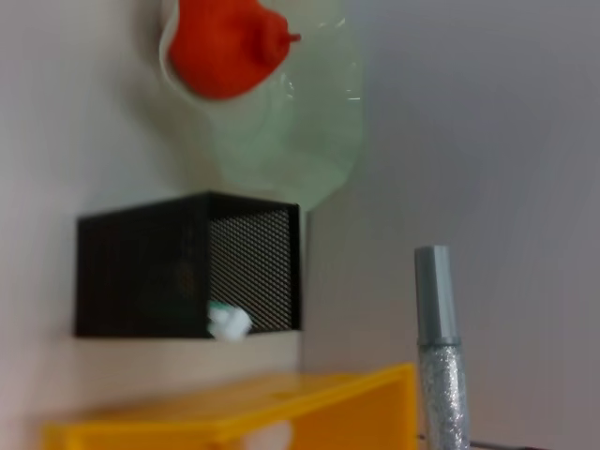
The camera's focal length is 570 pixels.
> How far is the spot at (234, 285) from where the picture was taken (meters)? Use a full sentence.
From where the picture was taken, the spot at (234, 285) is about 0.331 m away.
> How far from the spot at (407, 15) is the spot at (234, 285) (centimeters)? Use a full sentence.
The segment joining the spot at (234, 285) and the spot at (407, 15) has a length of 29.6 cm.
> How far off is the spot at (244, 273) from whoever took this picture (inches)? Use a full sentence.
From where the picture was taken, the spot at (244, 273) is about 13.1 in away.
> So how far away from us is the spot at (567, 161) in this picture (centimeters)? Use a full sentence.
From the viewpoint of this photo, the spot at (567, 161) is 39.3 cm away.
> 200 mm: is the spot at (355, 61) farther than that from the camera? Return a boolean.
true
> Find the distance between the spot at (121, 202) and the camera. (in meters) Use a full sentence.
Measured from the camera, the spot at (121, 202) is 0.361 m away.
